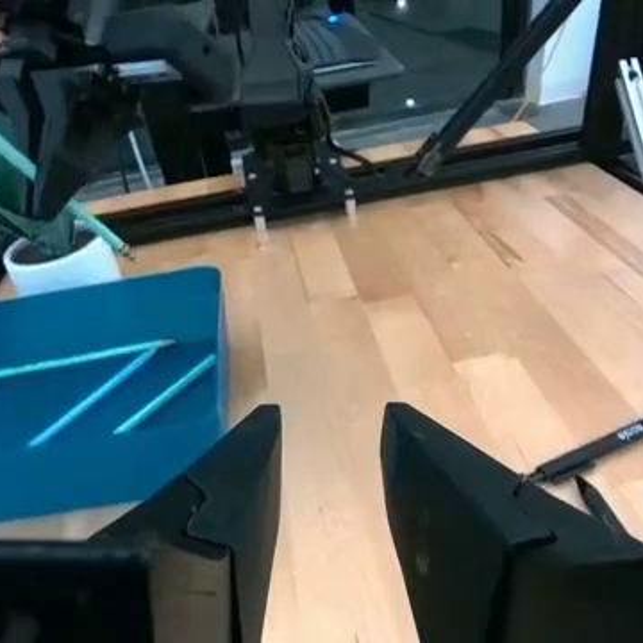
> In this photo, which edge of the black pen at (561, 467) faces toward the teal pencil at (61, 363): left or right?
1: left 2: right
1
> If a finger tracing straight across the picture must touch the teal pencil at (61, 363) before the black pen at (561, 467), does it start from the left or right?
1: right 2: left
2
